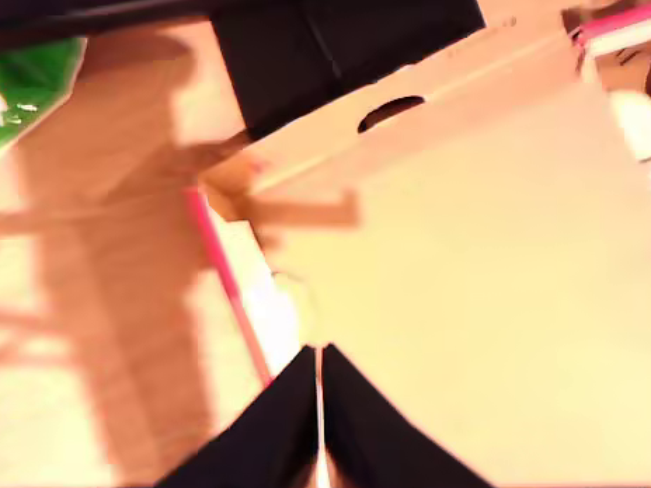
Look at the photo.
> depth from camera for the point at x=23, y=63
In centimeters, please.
About 34.9 cm
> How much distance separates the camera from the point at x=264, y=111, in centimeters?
About 39.7 cm
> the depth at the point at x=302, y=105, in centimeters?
About 40.3 cm
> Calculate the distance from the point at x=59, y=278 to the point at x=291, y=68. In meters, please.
About 0.192 m
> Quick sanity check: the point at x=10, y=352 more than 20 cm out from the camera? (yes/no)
Yes
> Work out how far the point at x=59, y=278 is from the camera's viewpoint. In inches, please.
About 14.1 in
